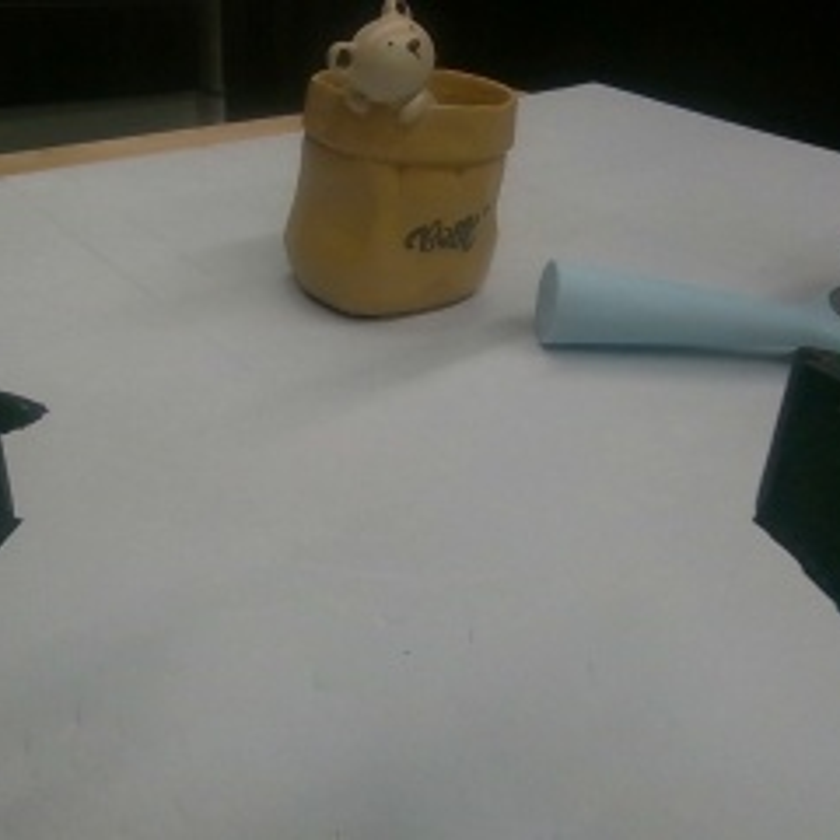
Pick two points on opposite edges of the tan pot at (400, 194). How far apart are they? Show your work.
Physical span ≈ 10.3 cm
Opposite edges: (301, 145), (501, 181)
Span in the image = √((501 − 301)² + (181 − 145)²) = 203 px
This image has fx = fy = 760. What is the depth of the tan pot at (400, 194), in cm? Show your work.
Distance = focal length × physical span / span in the image = 760 × 10.3 / 203 = 38.6 cm
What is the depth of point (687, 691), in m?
0.228
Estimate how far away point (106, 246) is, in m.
0.442
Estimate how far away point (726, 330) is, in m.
0.380
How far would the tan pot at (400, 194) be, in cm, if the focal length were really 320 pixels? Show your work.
Distance = focal length × physical span / span in the image = 320 × 10.3 / 203 = 16.2 cm
